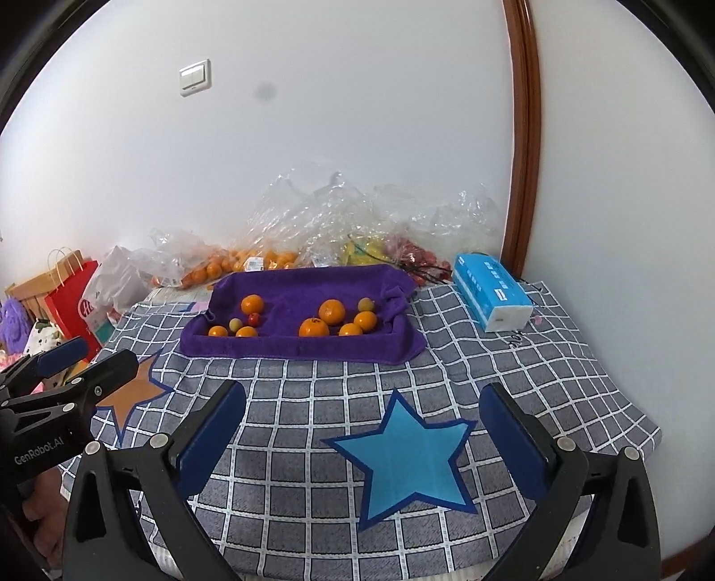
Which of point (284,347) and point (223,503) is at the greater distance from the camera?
point (284,347)
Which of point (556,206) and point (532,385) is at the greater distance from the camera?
point (556,206)
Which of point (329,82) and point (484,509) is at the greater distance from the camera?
point (329,82)
